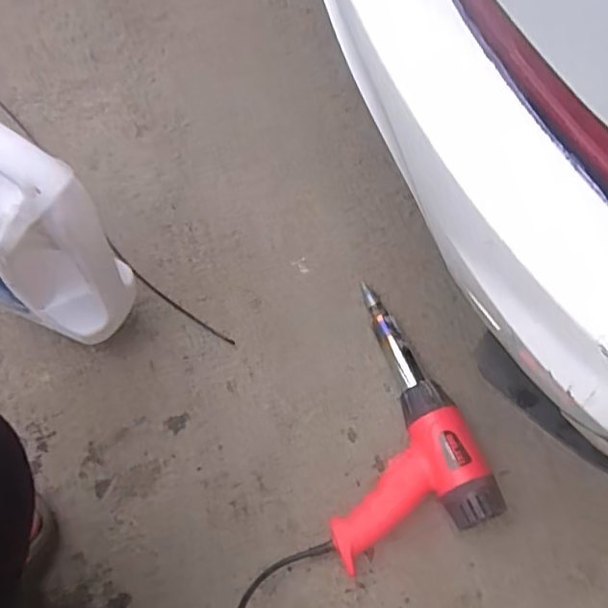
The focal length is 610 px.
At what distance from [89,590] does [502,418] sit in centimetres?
49.5

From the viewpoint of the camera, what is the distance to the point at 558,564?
0.648 meters

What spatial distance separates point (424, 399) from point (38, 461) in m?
0.432

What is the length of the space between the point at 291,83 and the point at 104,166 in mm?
317

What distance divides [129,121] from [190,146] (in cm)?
9.4

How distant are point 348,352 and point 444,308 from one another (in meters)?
0.140

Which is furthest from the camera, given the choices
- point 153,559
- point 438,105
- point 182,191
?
point 182,191

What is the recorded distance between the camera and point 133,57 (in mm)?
925

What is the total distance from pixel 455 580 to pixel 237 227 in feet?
1.651

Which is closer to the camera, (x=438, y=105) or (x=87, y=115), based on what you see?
(x=438, y=105)

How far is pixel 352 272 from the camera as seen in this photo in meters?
0.790

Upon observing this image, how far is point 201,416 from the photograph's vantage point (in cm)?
70.5

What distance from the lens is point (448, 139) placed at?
30.82 inches

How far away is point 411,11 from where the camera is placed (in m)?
0.686

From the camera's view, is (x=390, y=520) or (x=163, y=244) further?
(x=163, y=244)

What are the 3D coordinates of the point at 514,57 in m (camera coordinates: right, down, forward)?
(0.114, -0.133, 0.327)

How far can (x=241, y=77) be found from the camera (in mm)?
943

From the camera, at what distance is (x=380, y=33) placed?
720 mm

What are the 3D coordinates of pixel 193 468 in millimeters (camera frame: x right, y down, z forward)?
(-124, 185, 679)

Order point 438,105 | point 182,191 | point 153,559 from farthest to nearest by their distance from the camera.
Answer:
point 182,191 → point 438,105 → point 153,559

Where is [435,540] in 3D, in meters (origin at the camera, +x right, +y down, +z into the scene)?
(0.143, 0.257, 0.658)

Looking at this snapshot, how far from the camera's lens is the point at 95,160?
846 millimetres
